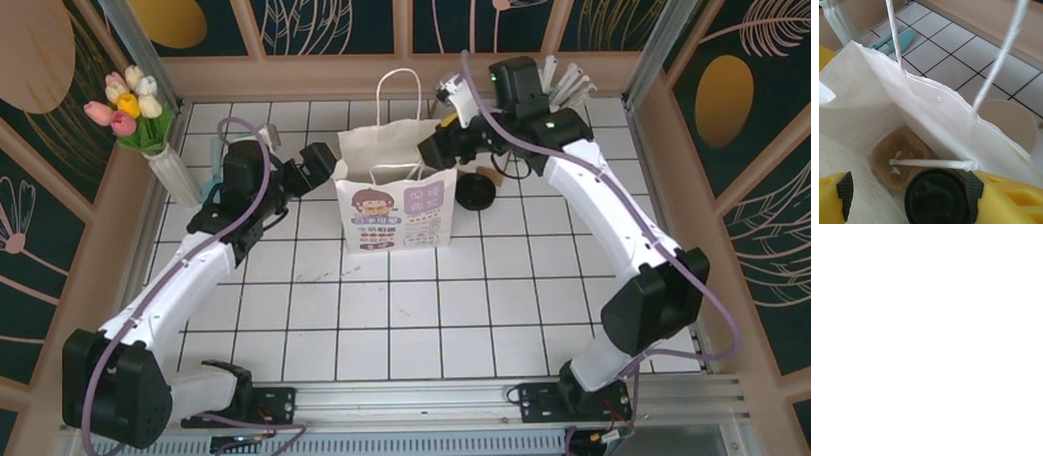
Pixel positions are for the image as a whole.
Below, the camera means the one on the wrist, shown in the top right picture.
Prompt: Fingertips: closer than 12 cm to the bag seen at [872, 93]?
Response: No.

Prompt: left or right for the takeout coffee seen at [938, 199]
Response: Right.

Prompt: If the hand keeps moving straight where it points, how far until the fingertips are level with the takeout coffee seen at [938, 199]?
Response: 9.3 cm.

